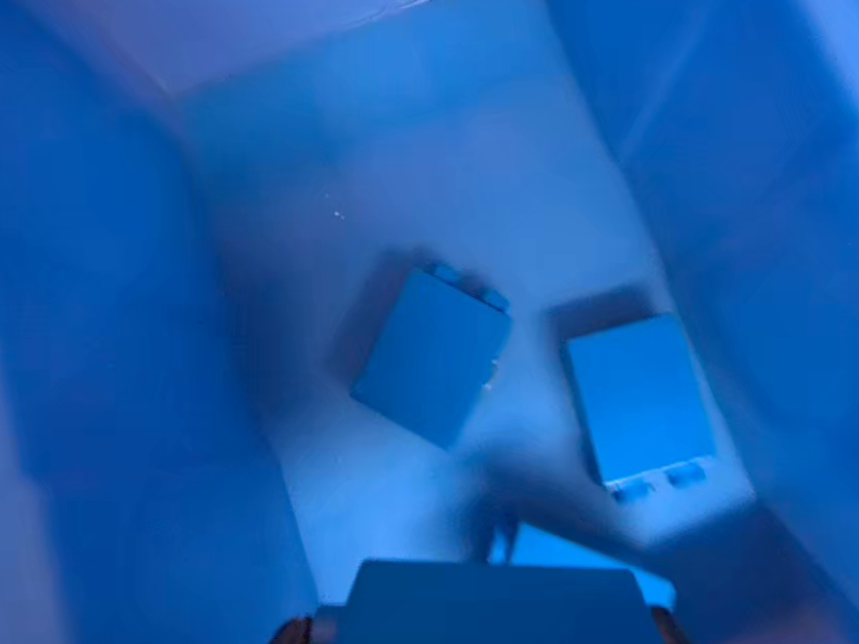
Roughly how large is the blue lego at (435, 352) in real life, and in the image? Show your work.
Actual size ≈ 3.8 cm
Edges: (400, 424), (466, 292)
Size in pixels = √((466 − 400)² + (424 − 292)²) = 148 px
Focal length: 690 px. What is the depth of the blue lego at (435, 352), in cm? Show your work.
Depth = focal length × actual size / size in pixels = 690 × 3.8 / 148 = 17.7 cm
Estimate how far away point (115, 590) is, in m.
0.105
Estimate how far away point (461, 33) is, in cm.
22.5
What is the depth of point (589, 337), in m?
0.193
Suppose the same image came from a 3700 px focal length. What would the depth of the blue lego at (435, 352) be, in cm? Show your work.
Depth = focal length × actual size / size in pixels = 3700 × 3.8 / 148 = 95.0 cm
